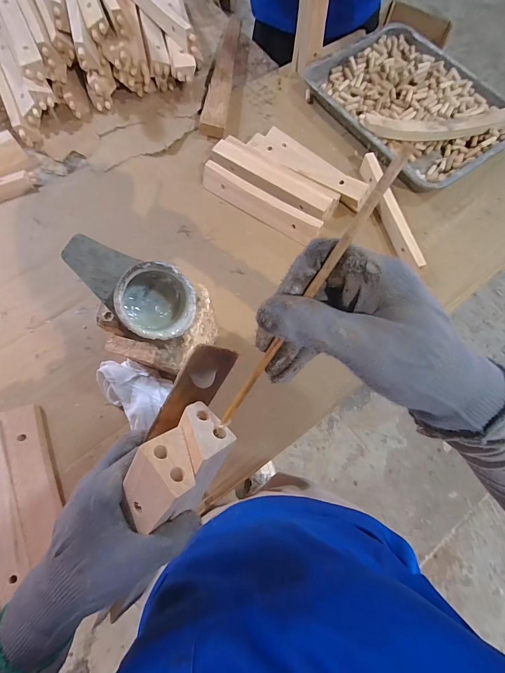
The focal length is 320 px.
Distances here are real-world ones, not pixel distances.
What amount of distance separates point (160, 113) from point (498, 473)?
0.81 metres

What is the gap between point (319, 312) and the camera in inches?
6.09

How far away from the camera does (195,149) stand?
0.64m

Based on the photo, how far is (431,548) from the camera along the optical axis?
1129 mm

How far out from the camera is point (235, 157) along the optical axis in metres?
0.60

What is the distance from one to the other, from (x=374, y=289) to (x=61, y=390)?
514 millimetres

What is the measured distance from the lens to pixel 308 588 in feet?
0.78

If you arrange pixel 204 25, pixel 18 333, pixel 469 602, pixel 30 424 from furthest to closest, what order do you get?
pixel 469 602
pixel 204 25
pixel 18 333
pixel 30 424

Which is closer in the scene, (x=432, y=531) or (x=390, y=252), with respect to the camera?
(x=390, y=252)

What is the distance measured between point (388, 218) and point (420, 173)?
0.14m

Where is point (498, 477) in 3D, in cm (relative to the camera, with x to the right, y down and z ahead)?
(15.8, 9.0, 20.3)

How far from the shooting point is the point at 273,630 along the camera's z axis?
0.21 metres

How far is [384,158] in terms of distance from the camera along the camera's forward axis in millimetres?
608

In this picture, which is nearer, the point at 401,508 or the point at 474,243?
the point at 474,243

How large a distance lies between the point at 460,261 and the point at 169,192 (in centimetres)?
55.4

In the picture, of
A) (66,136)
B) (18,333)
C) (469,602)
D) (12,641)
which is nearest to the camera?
(12,641)

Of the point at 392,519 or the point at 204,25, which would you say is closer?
the point at 204,25

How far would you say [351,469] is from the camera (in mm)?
1199

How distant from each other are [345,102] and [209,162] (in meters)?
0.34

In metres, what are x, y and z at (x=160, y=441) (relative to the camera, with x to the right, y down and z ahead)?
(-0.061, 0.069, 0.210)

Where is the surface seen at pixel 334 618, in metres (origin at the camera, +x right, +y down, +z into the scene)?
(0.055, 0.187, 0.210)

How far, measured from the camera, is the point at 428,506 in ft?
3.76

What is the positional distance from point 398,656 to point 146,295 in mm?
376
